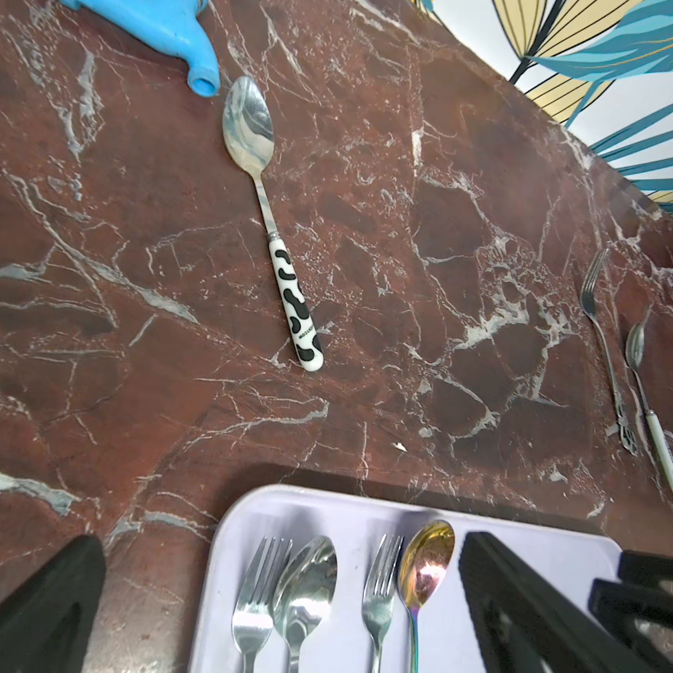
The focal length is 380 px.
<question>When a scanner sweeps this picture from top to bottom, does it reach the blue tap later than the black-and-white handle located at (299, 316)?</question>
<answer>No</answer>
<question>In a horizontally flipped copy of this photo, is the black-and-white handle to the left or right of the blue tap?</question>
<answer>Left</answer>
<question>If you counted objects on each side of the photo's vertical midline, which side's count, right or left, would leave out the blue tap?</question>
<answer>Right</answer>
